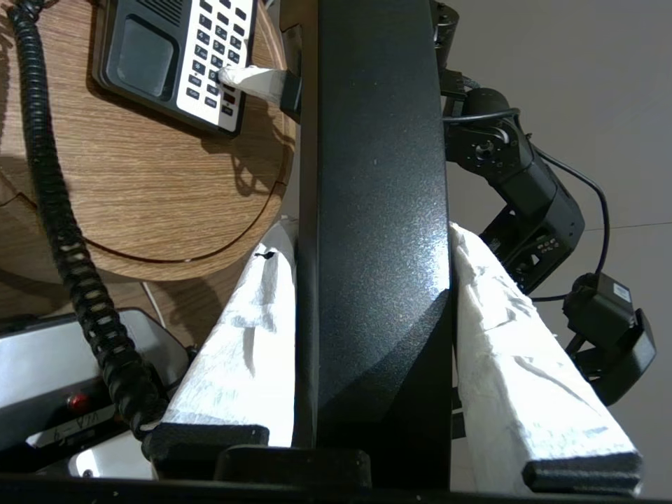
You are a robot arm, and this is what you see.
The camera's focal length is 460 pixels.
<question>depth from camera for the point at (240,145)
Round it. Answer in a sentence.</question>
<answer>The point at (240,145) sits 54 cm from the camera.</answer>
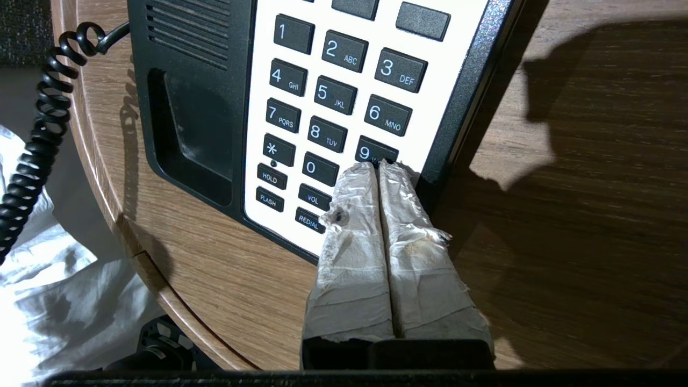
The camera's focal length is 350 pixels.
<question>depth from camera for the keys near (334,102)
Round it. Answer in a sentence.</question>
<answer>The keys near (334,102) sits 12 cm from the camera.</answer>
